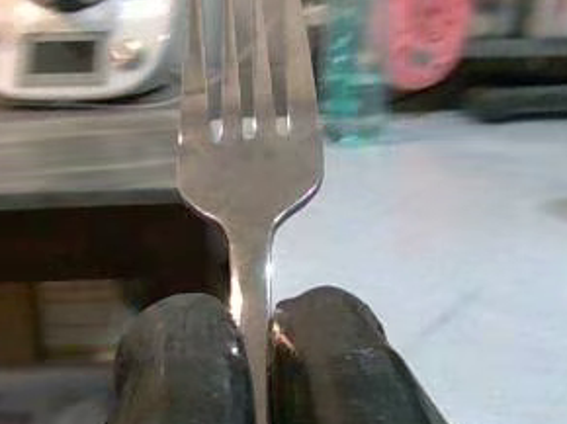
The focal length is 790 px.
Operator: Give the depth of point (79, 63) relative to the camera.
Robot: Approximately 1011 mm.
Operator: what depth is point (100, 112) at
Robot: Approximately 990 mm.
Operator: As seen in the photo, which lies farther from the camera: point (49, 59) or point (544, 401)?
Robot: Point (49, 59).
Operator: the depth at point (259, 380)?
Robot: Approximately 98 mm.
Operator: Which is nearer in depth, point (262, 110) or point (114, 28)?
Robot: Point (262, 110).
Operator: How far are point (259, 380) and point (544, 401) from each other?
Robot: Approximately 271 mm.
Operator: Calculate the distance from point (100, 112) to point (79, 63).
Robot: Approximately 77 mm.
